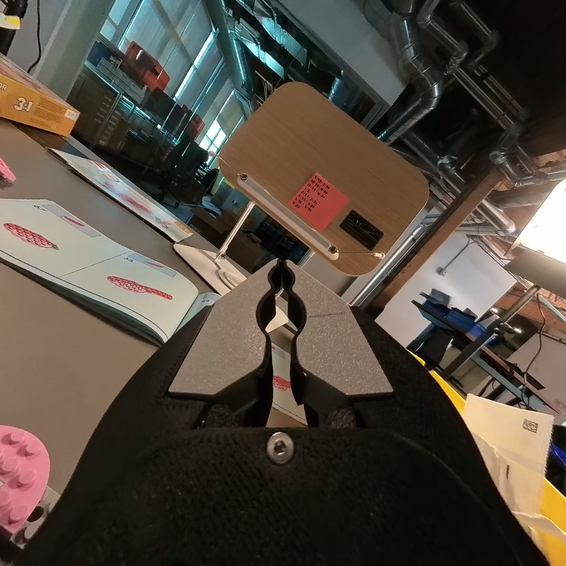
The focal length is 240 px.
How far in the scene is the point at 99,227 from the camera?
299mm

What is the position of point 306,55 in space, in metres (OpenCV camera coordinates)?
(0.298, -2.928, 3.054)

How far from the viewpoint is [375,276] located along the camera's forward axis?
4.262m

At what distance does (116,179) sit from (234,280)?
12.72 inches

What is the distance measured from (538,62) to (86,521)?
3.419 m

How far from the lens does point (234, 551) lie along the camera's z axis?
0.124 feet

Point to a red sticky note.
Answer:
[318, 200]

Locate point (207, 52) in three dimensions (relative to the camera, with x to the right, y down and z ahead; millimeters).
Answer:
(-1456, -4470, 4608)

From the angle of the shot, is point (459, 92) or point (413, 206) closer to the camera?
point (413, 206)

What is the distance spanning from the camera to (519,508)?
0.759 ft

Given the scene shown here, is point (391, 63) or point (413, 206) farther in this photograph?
point (391, 63)

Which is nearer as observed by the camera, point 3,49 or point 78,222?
point 78,222

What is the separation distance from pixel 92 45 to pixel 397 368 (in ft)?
13.553

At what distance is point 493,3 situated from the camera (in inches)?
73.75

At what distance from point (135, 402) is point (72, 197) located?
0.380m

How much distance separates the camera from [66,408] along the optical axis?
0.416 ft

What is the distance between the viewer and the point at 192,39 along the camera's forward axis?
4122 mm

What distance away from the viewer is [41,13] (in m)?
2.131

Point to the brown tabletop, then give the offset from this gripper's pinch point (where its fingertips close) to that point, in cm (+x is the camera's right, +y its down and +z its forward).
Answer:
[61,367], offset (-13.1, 6.4, -1.2)
